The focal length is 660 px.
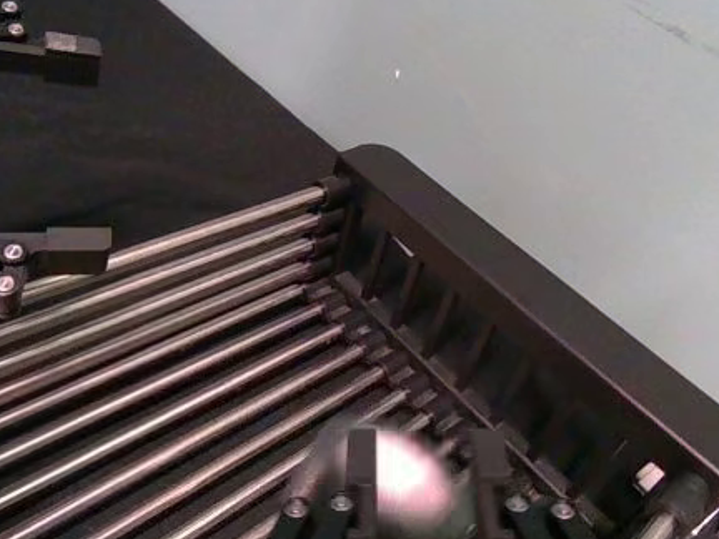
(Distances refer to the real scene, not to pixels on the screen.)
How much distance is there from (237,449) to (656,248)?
22.5 centimetres

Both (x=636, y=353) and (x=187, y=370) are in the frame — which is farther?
(x=187, y=370)

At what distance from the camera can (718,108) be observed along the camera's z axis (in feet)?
0.919

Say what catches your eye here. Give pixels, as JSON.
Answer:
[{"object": "white tape", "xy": [406, 484]}]

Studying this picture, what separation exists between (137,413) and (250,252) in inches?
3.30

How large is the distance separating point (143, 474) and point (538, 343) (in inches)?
6.35

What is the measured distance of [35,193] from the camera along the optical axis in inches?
15.34

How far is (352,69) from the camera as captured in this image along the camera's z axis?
0.455m

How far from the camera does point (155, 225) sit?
0.389 metres

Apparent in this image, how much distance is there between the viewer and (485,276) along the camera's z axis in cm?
26.6

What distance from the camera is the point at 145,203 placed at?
402 millimetres

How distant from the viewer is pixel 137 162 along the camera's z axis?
0.429 m

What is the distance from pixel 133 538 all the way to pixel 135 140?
0.922 ft

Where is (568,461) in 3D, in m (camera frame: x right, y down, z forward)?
(0.088, 0.081, 0.271)

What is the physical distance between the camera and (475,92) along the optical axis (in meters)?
0.381

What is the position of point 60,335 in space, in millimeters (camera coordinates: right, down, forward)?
(-113, 25, 256)

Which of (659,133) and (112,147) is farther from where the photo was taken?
(112,147)

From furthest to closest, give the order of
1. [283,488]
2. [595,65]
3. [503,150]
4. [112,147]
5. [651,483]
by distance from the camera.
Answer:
[112,147] > [503,150] > [595,65] > [283,488] > [651,483]
